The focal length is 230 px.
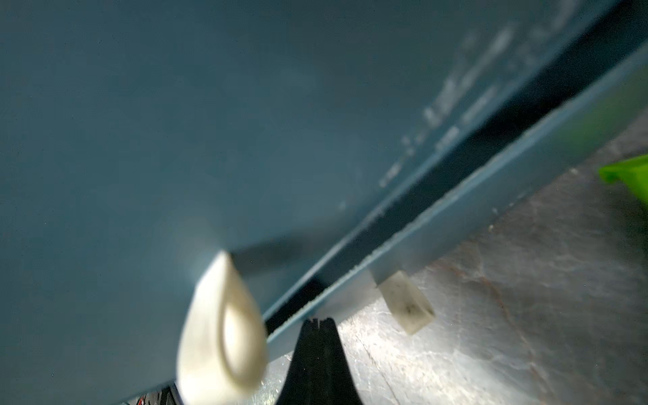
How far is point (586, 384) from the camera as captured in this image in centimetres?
8.5

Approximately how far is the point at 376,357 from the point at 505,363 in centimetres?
6.6

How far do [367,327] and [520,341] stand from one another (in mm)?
76

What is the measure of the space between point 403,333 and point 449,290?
0.036m

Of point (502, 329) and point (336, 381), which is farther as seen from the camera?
point (502, 329)

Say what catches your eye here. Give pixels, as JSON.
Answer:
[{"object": "white loop handle", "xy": [223, 329]}]

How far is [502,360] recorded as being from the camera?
10.1 centimetres

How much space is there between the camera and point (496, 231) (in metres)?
0.107

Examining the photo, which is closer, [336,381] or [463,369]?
[336,381]

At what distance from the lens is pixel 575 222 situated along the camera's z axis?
0.298 ft

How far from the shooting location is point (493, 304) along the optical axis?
10.5 centimetres

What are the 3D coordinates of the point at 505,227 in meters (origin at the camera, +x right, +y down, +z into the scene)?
(0.087, 0.011, 0.105)

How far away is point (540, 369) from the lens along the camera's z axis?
0.093 meters

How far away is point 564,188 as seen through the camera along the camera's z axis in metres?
0.094

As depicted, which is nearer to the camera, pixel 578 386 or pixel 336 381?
pixel 336 381

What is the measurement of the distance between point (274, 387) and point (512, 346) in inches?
7.18

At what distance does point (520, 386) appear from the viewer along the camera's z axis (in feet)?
0.317

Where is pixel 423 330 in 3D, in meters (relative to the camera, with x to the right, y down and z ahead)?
(0.058, 0.066, 0.124)
